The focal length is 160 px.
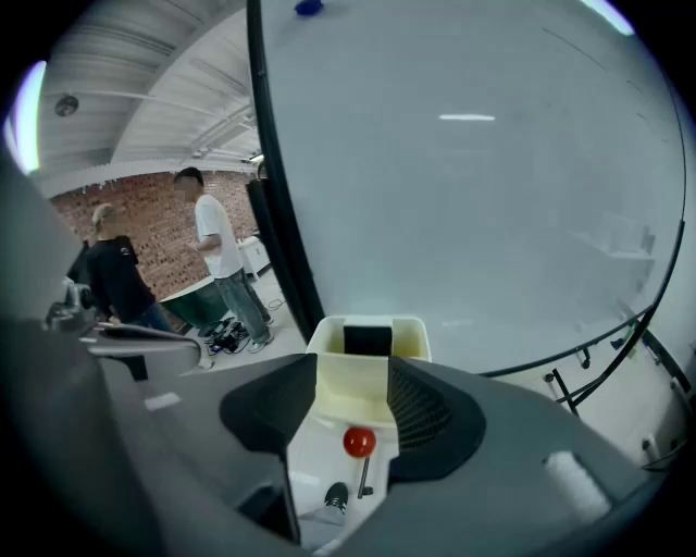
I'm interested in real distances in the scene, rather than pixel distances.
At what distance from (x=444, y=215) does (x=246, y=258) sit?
3788mm

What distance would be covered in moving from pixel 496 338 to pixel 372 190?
0.222 metres

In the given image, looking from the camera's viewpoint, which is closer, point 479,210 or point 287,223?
point 479,210

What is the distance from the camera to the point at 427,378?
58 millimetres

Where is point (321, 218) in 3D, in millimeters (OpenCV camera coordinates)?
(-26, -54, 146)

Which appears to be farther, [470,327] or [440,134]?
[470,327]

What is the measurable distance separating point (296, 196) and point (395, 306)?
0.485 ft

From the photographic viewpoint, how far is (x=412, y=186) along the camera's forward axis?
11.7cm

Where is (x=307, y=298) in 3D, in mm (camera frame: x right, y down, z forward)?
(-49, 27, 189)

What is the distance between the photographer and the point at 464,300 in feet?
0.484

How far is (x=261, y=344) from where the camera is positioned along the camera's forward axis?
1514mm

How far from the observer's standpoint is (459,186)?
0.107m

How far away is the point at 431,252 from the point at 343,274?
3.44 inches

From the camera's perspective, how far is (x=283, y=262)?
0.545 ft

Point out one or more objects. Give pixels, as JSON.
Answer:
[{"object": "black eraser", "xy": [367, 341]}, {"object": "box", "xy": [408, 347]}, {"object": "red knob", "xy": [359, 443]}]

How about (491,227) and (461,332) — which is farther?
(461,332)

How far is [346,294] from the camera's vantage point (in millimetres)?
177

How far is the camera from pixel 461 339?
169mm
